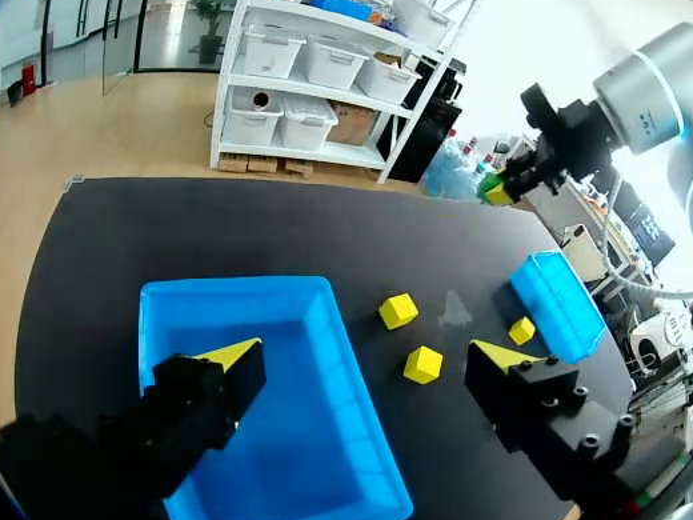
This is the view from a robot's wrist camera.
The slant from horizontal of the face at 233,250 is 0 degrees.
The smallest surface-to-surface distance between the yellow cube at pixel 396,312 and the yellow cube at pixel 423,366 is 4 centimeters.
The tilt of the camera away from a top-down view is 43 degrees.
